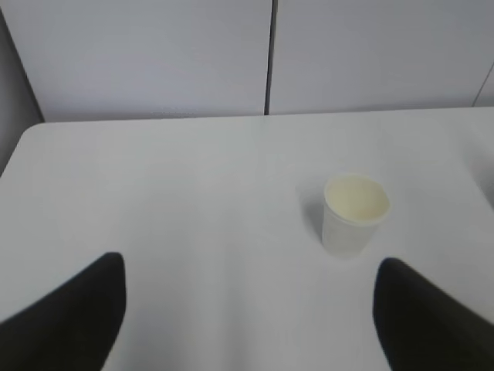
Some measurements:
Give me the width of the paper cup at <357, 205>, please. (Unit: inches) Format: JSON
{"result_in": 2.5}
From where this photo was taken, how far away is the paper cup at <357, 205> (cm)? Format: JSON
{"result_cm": 46.9}
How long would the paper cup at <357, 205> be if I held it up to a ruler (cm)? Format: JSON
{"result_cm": 9.6}
